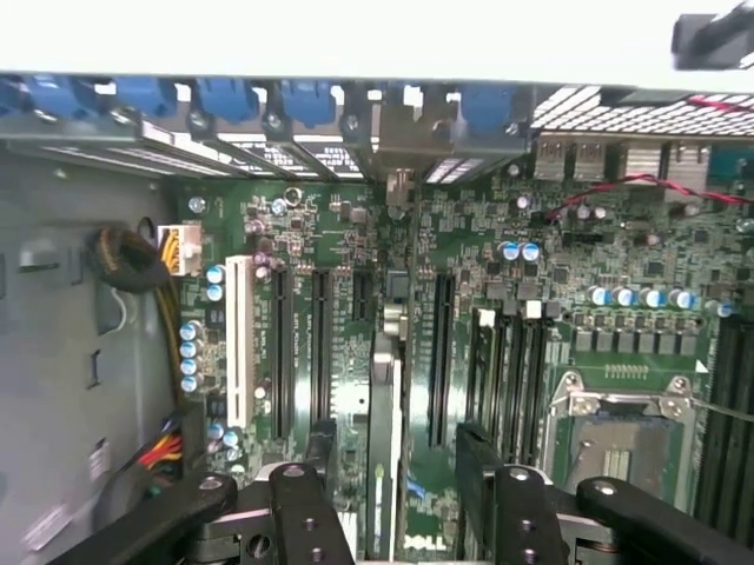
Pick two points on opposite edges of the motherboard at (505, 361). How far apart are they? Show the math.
True span ~ 27.2 cm
Edge pixels: (183, 372), (714, 355)
Apparent span = sqrt((714 - 183)**2 + (372 - 355)**2) = 531 px
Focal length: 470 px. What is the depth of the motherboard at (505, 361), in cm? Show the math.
Depth = focal length * true span / apparent span = 470 * 27.2 / 531 = 24.1 cm
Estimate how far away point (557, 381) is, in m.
0.238
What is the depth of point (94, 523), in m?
0.186
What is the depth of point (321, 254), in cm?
23.6
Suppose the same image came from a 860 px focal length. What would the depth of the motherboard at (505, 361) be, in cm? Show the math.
Depth = focal length * true span / apparent span = 860 * 27.2 / 531 = 44.1 cm
